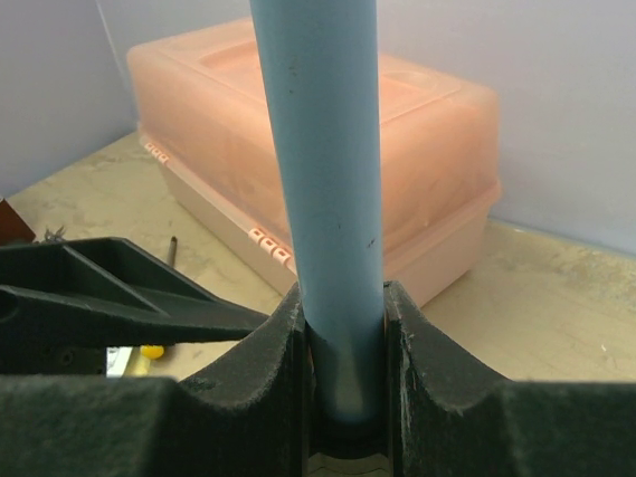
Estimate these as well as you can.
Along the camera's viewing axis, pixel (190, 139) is 505 mm out.
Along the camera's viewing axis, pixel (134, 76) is 578 mm out.
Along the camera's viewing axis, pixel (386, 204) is 357 mm out.
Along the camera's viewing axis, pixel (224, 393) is 69 mm out.
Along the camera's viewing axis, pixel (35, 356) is 166 mm out.
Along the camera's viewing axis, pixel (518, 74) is 514 mm out.
